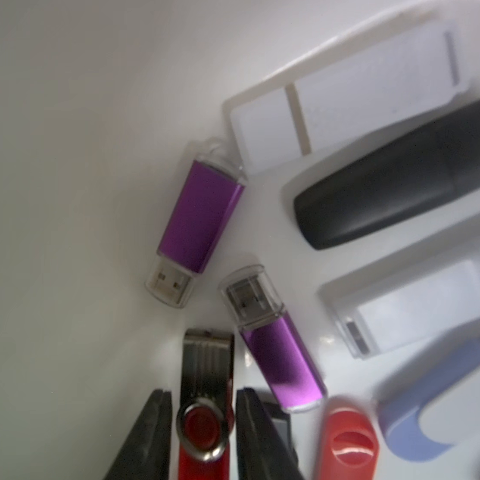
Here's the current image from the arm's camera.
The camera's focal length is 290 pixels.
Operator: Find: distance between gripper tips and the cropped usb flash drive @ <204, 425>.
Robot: Roughly 0.9 cm.
